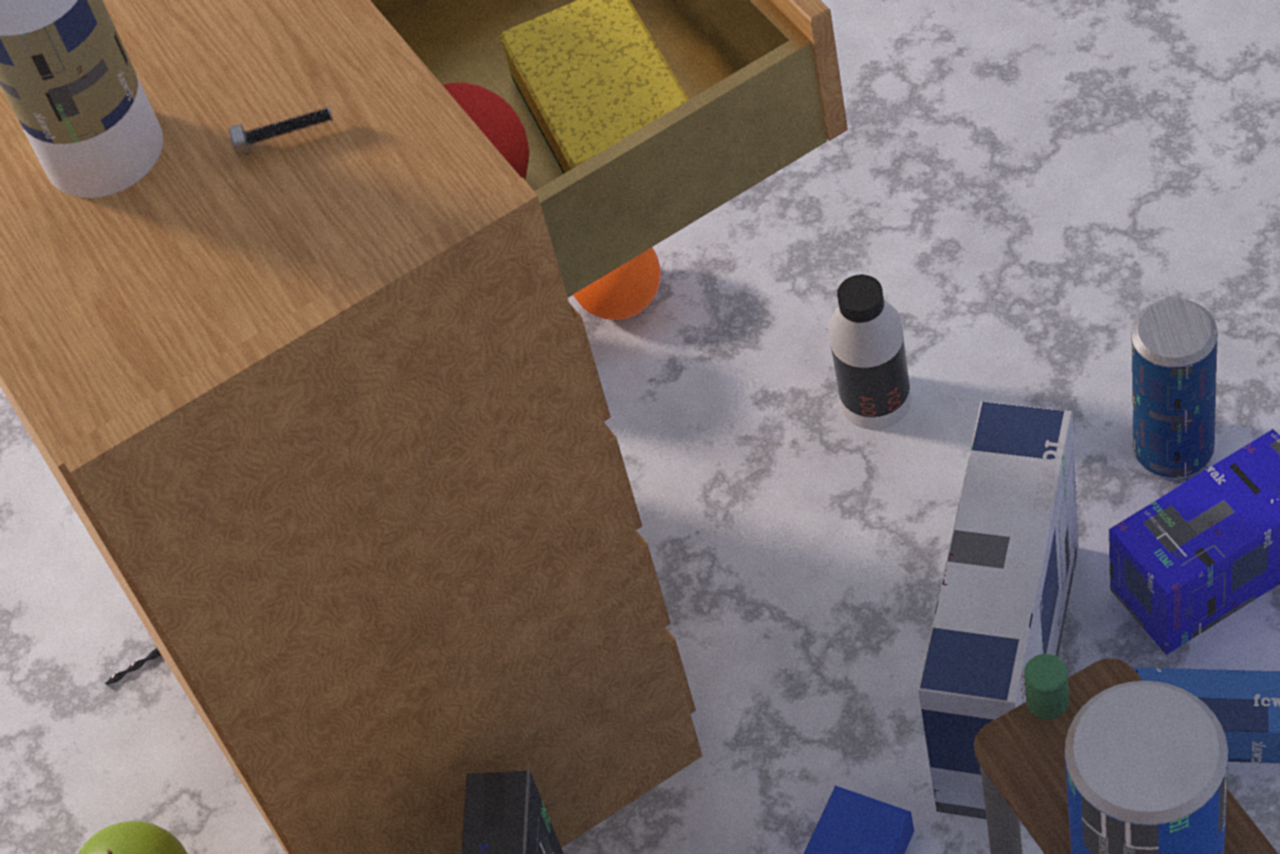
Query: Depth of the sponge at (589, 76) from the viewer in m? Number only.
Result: 1.40
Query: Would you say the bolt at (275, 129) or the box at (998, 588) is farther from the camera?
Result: box
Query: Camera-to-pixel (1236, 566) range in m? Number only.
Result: 1.67
